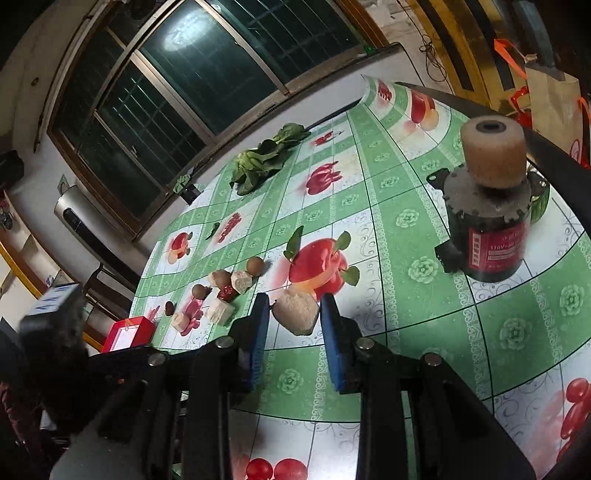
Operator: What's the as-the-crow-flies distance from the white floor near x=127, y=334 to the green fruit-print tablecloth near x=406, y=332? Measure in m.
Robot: 0.577m
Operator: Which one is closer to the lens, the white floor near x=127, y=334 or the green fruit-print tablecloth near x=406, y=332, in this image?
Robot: The green fruit-print tablecloth
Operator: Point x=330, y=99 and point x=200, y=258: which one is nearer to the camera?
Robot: Point x=200, y=258
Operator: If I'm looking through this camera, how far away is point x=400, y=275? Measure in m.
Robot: 0.150m
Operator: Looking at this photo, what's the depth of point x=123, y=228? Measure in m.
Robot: 1.810m
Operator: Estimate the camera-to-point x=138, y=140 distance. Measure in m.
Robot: 1.474m
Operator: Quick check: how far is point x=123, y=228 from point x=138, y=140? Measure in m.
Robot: 0.893m
